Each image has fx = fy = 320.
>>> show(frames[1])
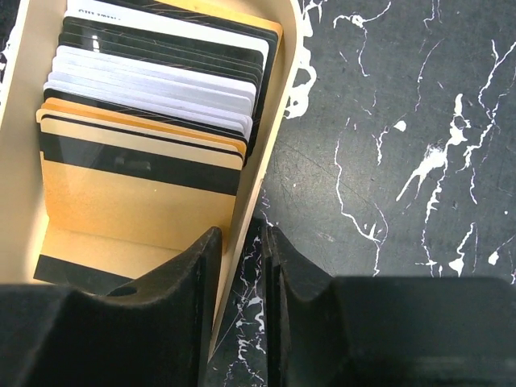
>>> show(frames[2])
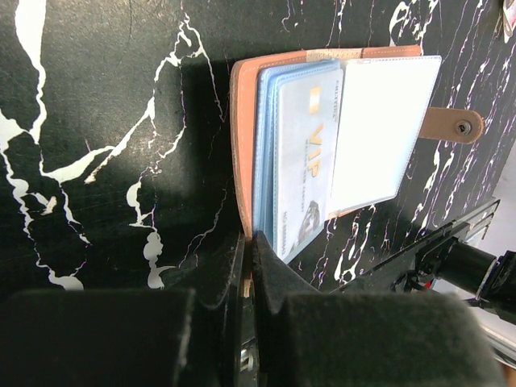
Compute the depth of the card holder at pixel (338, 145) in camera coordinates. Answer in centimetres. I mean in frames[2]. Close to 17.3 centimetres.
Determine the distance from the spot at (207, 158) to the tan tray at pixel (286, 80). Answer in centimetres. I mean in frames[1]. It comes to 4.5 centimetres.
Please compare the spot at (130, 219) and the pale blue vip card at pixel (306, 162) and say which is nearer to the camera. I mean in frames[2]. The spot at (130, 219), by the look of it.
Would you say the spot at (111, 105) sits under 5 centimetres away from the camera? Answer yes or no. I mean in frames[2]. no
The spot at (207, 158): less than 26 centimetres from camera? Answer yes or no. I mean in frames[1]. yes
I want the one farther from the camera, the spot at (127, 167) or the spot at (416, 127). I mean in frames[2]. The more distant is the spot at (416, 127).
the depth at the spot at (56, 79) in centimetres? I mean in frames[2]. Approximately 9.0 centimetres.
